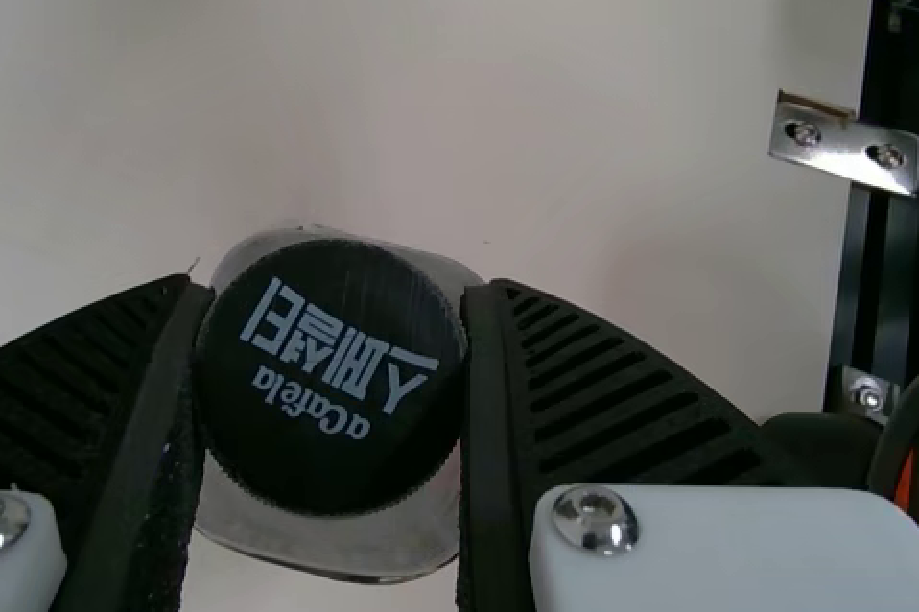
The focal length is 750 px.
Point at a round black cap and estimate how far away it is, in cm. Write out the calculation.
Location: (329, 355)
Edge pixels: (329, 240), (329, 515)
Size in the image = 515 - 240 = 275 px
Real size ≈ 3.8 cm
Depth = focal length × real size / size in the image = 750 × 3.8 / 275 = 10.4 cm
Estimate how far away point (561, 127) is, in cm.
35.7
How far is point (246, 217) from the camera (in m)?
0.341
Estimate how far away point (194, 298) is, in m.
0.116
